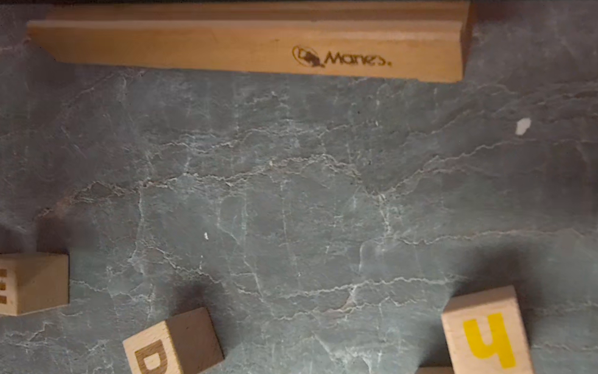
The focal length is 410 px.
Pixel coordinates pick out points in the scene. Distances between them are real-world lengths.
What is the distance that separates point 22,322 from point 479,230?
0.30 meters

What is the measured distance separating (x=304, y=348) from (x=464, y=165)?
11.6 cm

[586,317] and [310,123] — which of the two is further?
[310,123]

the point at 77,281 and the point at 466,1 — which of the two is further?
the point at 77,281

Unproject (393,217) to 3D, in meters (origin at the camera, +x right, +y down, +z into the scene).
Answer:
(0.045, 0.014, 0.189)

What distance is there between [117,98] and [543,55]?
0.23m

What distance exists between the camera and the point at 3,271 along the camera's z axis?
264 mm

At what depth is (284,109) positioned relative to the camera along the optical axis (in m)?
0.22

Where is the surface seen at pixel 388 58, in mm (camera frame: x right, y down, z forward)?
(31, -41, 140)

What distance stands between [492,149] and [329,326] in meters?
0.11

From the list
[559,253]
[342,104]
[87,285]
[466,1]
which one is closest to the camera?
[466,1]

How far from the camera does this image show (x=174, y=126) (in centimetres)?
25.2

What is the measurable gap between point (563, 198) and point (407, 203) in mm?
67

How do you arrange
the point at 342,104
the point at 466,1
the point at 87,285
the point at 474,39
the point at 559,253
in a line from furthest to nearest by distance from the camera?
the point at 87,285 > the point at 342,104 > the point at 474,39 > the point at 559,253 > the point at 466,1

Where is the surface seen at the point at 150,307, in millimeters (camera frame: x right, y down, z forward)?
(-83, 66, 255)

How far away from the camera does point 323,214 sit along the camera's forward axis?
20.7cm

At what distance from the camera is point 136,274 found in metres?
0.26

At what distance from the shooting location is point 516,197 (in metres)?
0.16

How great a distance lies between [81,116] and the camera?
28.6 centimetres

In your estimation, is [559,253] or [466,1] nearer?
[466,1]

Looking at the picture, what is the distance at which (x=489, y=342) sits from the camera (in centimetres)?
13.9

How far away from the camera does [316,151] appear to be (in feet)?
0.69

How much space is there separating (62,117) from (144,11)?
0.14 m
